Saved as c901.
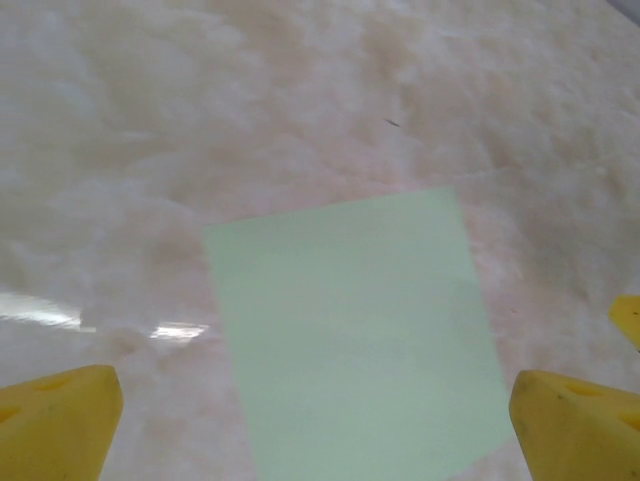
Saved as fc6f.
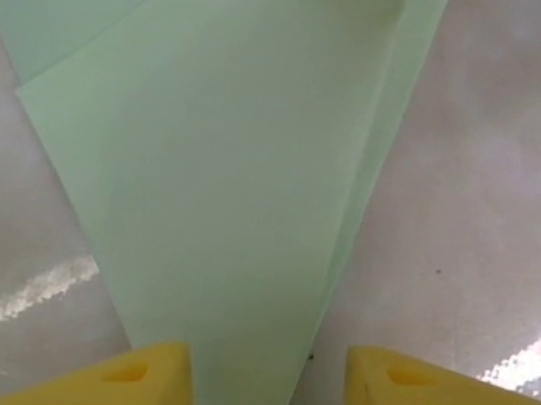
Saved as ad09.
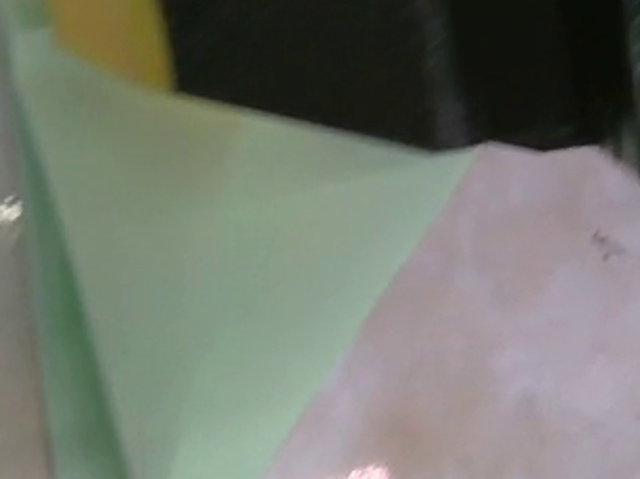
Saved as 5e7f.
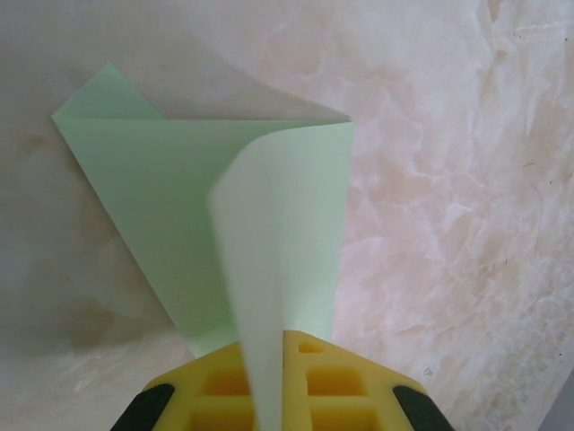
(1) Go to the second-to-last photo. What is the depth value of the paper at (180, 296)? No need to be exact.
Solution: I'd estimate 15 centimeters.
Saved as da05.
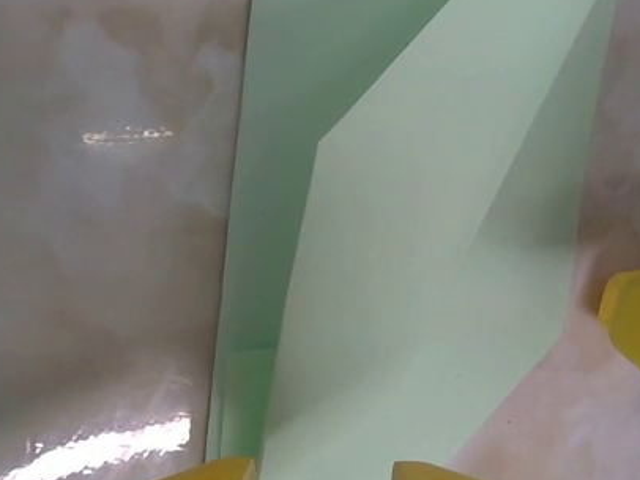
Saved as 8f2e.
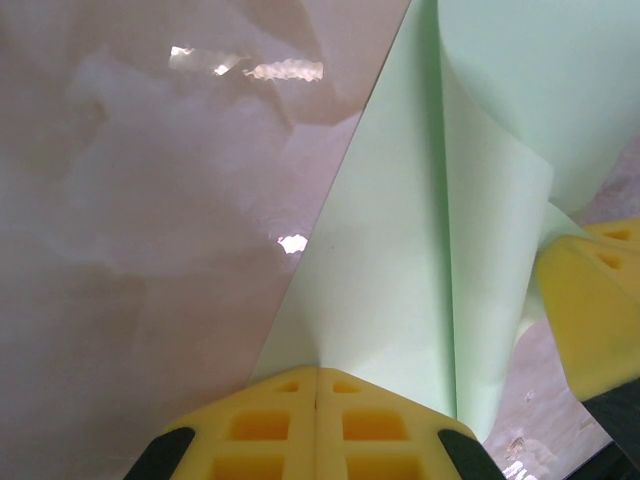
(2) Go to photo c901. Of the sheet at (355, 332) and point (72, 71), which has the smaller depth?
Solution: Point (72, 71) is nearer.
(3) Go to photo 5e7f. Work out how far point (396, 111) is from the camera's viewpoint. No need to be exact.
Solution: 12 centimeters or so.
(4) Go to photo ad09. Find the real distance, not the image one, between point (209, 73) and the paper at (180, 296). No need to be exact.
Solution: About 6 centimeters, straight-line.
